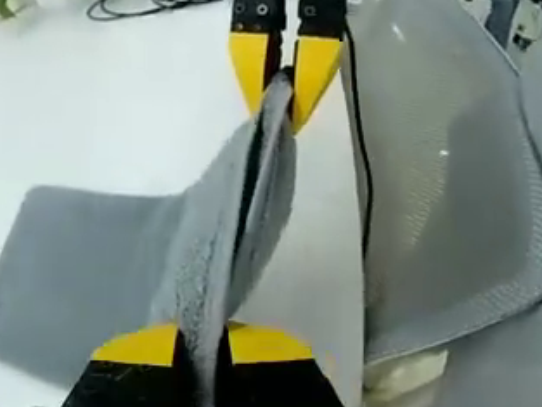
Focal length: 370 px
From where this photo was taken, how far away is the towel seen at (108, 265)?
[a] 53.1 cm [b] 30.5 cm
[b] 30.5 cm
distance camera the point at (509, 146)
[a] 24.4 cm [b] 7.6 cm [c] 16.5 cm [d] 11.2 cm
[a] 24.4 cm
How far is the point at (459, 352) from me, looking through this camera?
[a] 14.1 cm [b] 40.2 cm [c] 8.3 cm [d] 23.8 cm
[d] 23.8 cm
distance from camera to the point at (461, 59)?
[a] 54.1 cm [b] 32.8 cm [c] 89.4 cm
[b] 32.8 cm
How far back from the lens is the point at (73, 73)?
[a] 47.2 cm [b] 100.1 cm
[a] 47.2 cm
